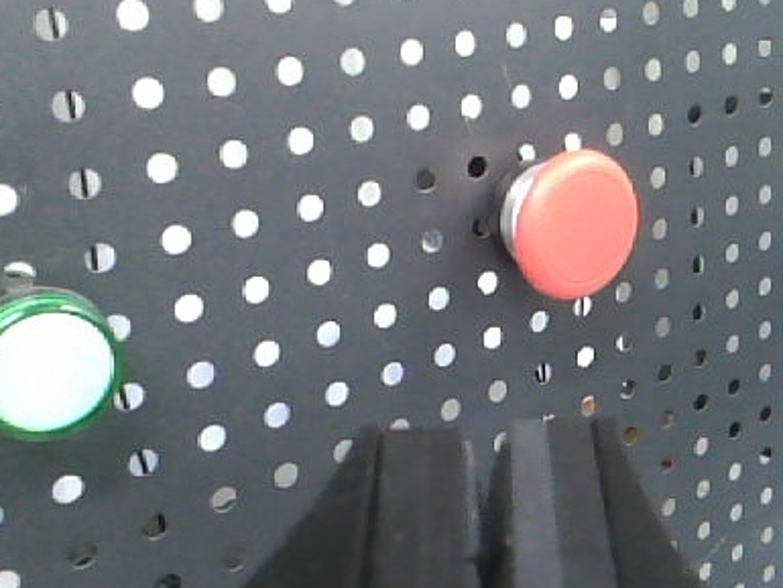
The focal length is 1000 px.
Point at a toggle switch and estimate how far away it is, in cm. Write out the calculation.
Position in the image: (39, 353)
Endpoints: (8, 295), (75, 430)
Size in pixels = sqrt((75 - 8)^2 + (430 - 295)^2) = 151 px
True size ≈ 3.1 cm
Distance = focal length * true size / size in pixels = 1000 * 3.1 / 151 = 20.5 cm
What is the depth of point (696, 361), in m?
0.339
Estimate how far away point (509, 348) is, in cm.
28.8
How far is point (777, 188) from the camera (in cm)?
34.2
